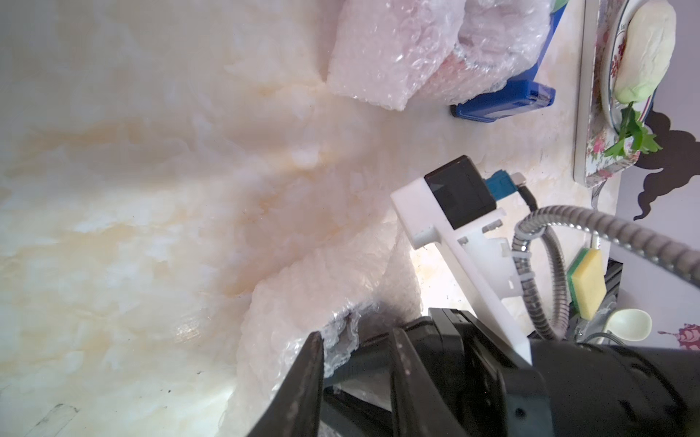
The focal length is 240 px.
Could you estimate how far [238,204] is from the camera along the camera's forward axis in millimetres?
166

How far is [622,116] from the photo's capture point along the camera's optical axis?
367 millimetres

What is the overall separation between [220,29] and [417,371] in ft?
0.625

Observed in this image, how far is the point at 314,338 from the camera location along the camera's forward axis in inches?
3.47

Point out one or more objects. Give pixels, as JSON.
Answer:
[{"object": "loose crumpled bubble wrap sheet", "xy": [322, 272]}]

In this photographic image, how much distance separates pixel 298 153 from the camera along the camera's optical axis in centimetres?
17.9

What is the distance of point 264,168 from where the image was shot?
0.558ft

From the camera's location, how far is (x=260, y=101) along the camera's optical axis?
0.162 m

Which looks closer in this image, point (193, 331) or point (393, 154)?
point (193, 331)

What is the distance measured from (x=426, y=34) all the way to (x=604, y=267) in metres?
0.684

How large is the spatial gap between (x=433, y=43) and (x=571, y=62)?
1.185 ft

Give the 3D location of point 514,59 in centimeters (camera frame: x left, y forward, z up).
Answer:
(-9.4, 14.2, 8.3)

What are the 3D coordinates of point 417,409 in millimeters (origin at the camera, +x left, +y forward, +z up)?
(-16, 60, -46)

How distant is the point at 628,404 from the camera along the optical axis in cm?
9.5

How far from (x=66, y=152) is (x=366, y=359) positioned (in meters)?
0.183

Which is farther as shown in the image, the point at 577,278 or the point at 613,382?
the point at 577,278

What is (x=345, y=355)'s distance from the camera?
12.7 cm

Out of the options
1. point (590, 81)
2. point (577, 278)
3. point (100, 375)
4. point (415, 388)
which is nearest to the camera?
point (415, 388)
